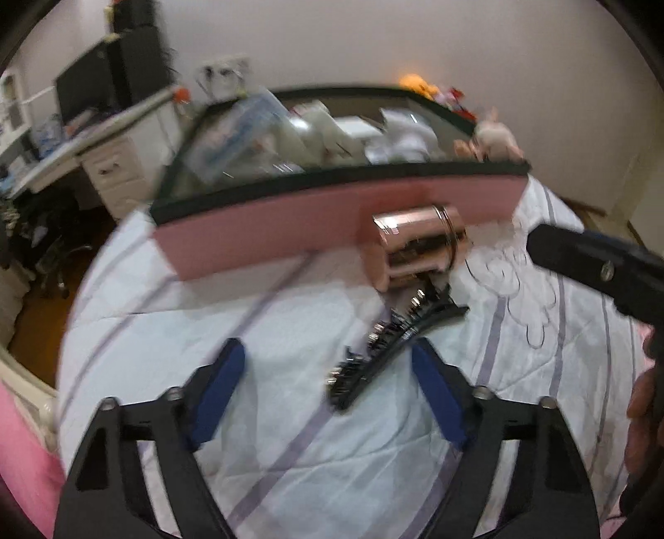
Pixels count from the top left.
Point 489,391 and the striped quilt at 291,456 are 0.085m apart.
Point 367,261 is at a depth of 0.154m.
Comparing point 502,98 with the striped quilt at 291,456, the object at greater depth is point 502,98.
